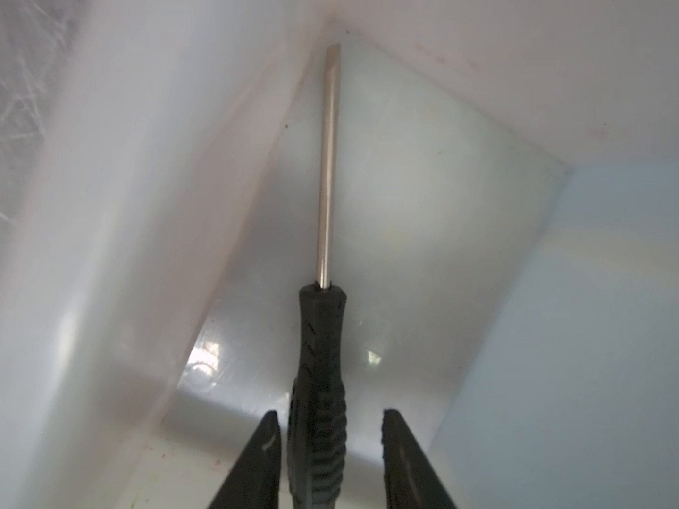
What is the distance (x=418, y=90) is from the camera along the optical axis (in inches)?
4.20

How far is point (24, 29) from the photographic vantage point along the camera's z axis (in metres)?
0.091

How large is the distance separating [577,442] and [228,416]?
0.108 metres

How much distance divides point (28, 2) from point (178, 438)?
0.451 ft

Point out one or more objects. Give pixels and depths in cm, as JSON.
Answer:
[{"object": "white bin", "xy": [624, 314], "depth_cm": 8.5}, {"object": "screwdriver", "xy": [320, 388], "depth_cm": 10.2}]

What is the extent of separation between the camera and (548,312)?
4.22 inches

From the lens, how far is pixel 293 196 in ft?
0.352

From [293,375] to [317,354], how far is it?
0.021 metres

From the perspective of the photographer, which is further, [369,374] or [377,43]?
[369,374]

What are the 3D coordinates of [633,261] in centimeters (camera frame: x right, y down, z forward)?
(8.1, 0.2, 8.8)

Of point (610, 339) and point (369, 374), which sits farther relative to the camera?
point (369, 374)

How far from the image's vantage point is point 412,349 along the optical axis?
0.409 feet

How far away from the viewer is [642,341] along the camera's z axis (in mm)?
80

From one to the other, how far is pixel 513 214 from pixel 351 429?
0.326ft

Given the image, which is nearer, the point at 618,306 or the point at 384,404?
the point at 618,306

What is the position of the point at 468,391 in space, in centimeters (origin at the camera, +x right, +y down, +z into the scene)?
(5.0, 5.0, 12.6)

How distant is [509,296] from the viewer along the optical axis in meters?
0.125

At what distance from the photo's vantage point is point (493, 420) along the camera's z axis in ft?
0.362
